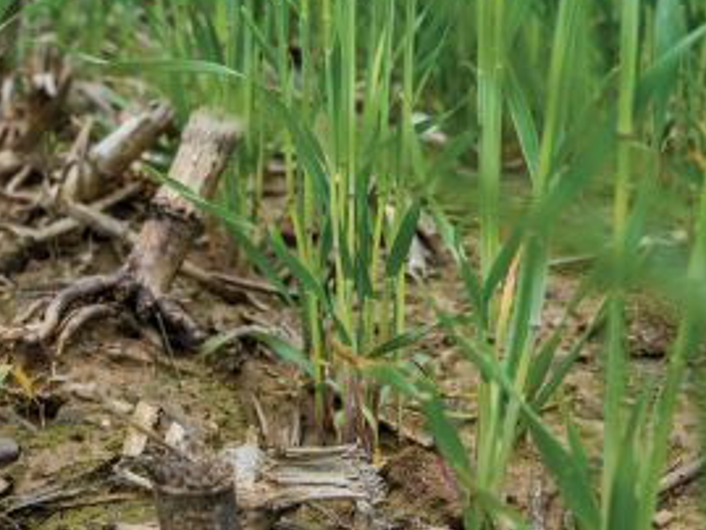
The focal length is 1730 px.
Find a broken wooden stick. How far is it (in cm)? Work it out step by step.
Position in the image: (150, 247)
Edges: (59, 352), (237, 122)
Span in pixels = √((237 − 59)² + (352 − 122)²) = 291 px
Actual span ≈ 13.0 cm
Depth = focal length × actual span ÷ span in pixels = 1730 × 13.0 ÷ 291 = 77.3 cm
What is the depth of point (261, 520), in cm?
60.2
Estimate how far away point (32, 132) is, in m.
0.984
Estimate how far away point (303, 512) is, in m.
0.624
